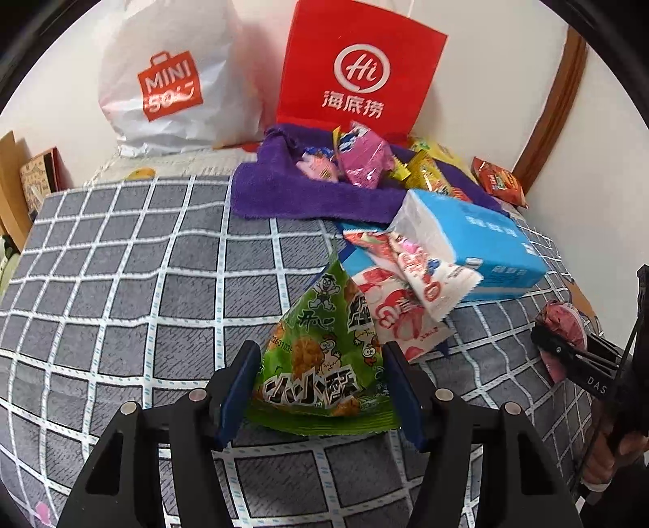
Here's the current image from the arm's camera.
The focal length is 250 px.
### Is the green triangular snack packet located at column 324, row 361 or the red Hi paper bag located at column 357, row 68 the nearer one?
The green triangular snack packet

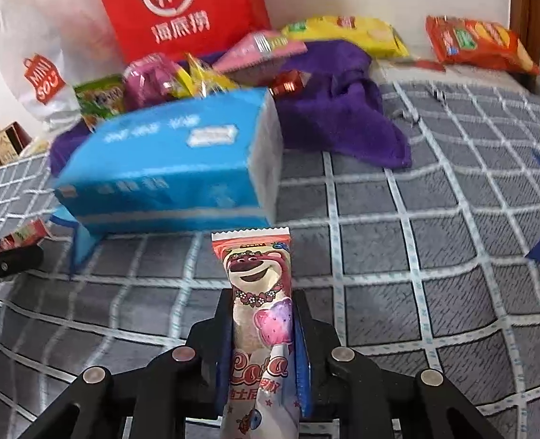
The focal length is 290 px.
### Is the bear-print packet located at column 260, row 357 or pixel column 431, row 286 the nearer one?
The bear-print packet located at column 260, row 357

